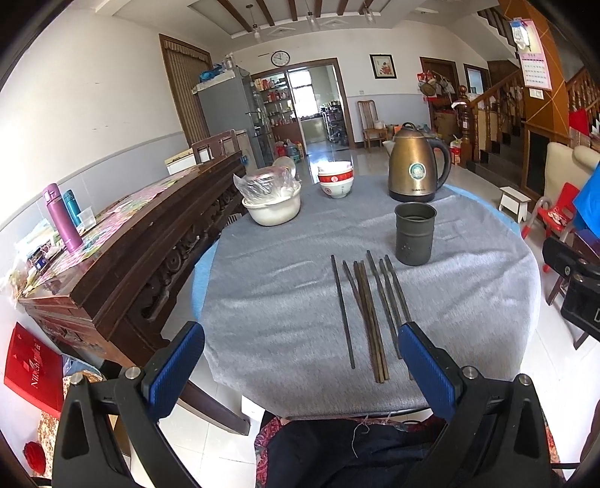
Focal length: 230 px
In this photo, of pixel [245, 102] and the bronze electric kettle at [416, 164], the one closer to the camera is the bronze electric kettle at [416, 164].
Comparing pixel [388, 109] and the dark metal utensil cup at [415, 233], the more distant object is pixel [388, 109].
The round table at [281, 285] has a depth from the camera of 44.8 cm.
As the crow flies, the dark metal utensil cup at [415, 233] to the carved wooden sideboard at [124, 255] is 54.4 cm.
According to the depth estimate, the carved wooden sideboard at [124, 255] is 35.3 cm from the camera.
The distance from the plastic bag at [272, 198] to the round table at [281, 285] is 27.3 cm.
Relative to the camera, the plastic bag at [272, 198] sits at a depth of 61.1 cm.
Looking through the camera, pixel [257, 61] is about 328.4 cm away.
